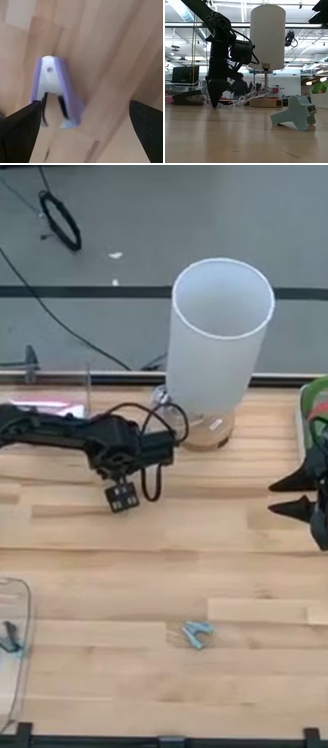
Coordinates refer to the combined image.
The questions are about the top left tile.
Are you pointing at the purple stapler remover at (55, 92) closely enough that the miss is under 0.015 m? No.
